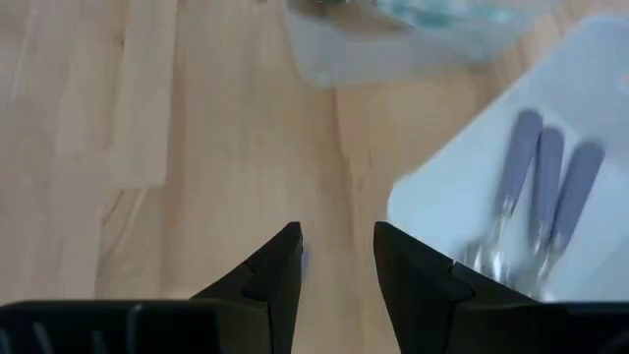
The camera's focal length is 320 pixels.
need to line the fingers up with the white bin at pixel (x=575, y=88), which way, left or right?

The white bin at pixel (x=575, y=88)? right.

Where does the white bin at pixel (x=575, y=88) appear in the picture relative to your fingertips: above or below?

The white bin at pixel (x=575, y=88) appears above the fingertips in the picture.

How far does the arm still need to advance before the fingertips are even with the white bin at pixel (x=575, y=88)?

I'd say 0.153 meters.

